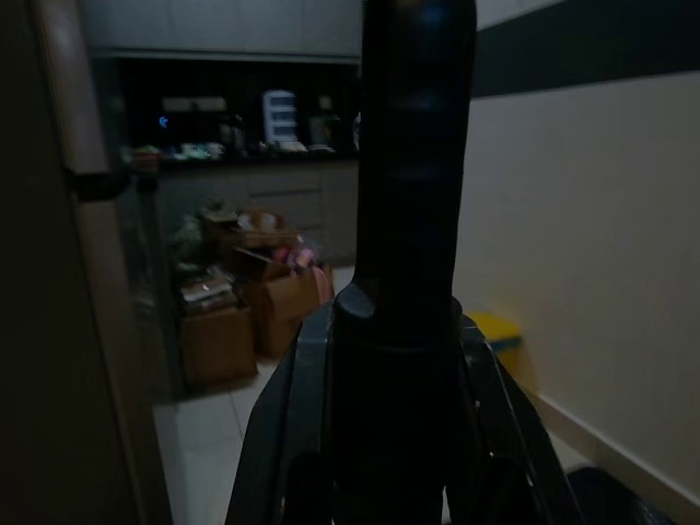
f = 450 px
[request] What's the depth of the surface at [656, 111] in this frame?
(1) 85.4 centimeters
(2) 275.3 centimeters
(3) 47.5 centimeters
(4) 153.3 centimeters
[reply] 1
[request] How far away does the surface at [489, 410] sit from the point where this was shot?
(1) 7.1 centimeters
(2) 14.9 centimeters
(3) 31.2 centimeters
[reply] 1
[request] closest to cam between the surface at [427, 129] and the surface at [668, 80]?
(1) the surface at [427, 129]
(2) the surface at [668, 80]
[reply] 1
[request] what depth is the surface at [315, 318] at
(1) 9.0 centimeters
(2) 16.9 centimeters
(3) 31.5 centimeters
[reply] 1
